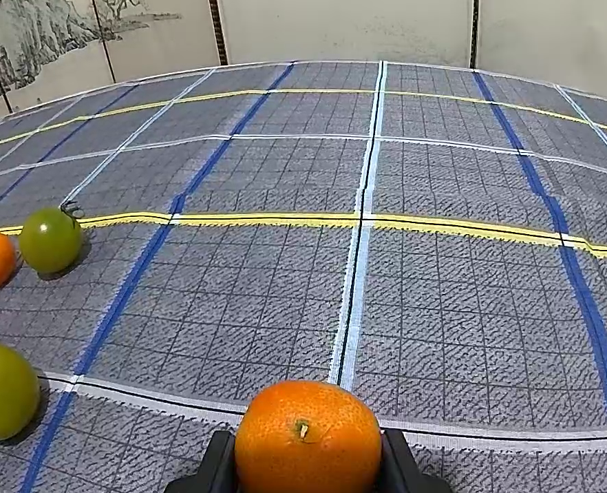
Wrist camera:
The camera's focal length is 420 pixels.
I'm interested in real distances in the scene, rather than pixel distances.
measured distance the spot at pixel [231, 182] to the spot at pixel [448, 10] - 662 millimeters
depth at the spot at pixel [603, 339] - 138 millimeters
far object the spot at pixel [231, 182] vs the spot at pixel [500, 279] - The spot at pixel [231, 182]
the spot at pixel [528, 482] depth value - 101 millimeters
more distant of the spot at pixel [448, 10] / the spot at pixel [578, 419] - The spot at pixel [448, 10]
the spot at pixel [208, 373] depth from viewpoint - 146 millimeters
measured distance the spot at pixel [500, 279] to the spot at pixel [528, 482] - 91 millimeters
